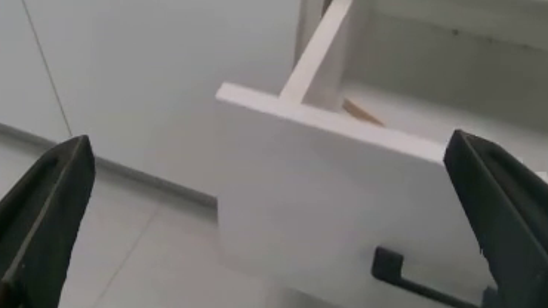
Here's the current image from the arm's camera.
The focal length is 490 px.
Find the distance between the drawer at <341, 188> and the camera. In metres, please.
0.329 m.

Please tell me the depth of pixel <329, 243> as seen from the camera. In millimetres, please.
It's roughly 373 mm from the lens.

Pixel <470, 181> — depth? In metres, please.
About 0.123 m.

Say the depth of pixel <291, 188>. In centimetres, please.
It's 34.6 cm away.

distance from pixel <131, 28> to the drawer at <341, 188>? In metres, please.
About 0.361 m, straight-line.

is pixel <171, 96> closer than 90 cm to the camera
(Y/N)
Y.

